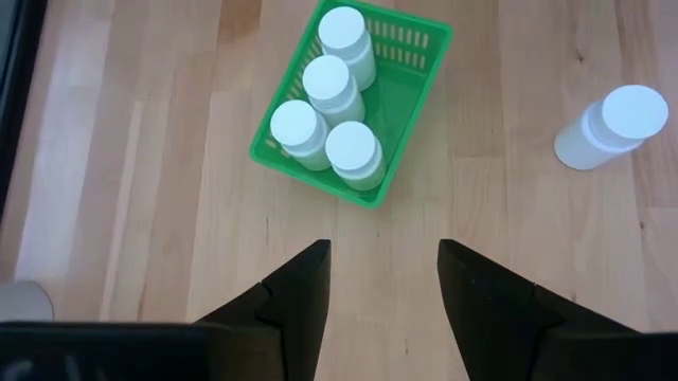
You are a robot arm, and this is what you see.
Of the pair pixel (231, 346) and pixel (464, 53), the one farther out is pixel (464, 53).
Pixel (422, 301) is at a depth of 283 mm.
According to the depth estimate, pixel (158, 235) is 338 mm from the camera.
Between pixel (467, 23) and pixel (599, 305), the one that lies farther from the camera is pixel (467, 23).
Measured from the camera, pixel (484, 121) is 300 mm away.
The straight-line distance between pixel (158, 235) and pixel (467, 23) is 361 mm.
